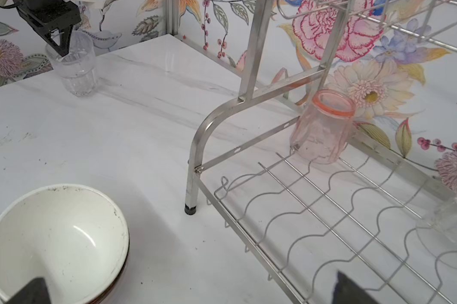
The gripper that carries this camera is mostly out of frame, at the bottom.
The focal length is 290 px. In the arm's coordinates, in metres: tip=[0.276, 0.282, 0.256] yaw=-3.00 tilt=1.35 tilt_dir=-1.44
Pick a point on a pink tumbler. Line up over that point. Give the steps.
Pink tumbler: pixel (324, 129)
Spot straight below the gripper: below the picture
Error right in the picture ≈ 0.194 m
Error up in the picture ≈ 0.257 m
Picture right, in the arm's axes = (cos(yaw), sin(yaw)) = (cos(-3.00), sin(-3.00)) = (-0.990, -0.141)
Picture up, in the arm's axes = (-sin(yaw), cos(yaw)) = (0.141, -0.990)
Move = error right * picture right + error up * picture up = 0.194 * (-0.990, -0.141) + 0.257 * (0.141, -0.990) = (-0.156, -0.282) m
Goal = tip + move = (0.276, 0.282) + (-0.156, -0.282) = (0.120, 0.000) m
Length of the move = sqrt((-0.156)^2 + (-0.282)^2) = 0.322 m
Already lined up (within 0.02 m)? 0.322 >= 0.02, so no
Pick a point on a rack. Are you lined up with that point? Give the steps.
Rack: pixel (315, 218)
Spot straight below the gripper: below the picture
Error right in the picture ≈ 0.198 m
Error up in the picture ≈ 0.198 m
Picture right, in the arm's axes = (cos(yaw), sin(yaw)) = (cos(-3.00), sin(-3.00)) = (-0.990, -0.141)
Picture up, in the arm's axes = (-sin(yaw), cos(yaw)) = (0.141, -0.990)
Move = error right * picture right + error up * picture up = 0.198 * (-0.990, -0.141) + 0.198 * (0.141, -0.990) = (-0.168, -0.224) m
Goal = tip + move = (0.276, 0.282) + (-0.168, -0.224) = (0.108, 0.058) m
Length of the move = sqrt((-0.168)^2 + (-0.224)^2) = 0.280 m
Lined up (within 0.02 m)? 0.280 >= 0.02, so no
